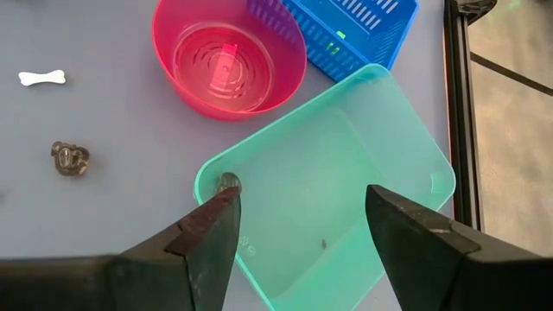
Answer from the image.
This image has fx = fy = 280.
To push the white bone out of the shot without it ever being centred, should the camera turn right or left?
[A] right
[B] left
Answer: A
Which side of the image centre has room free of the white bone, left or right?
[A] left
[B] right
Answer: B
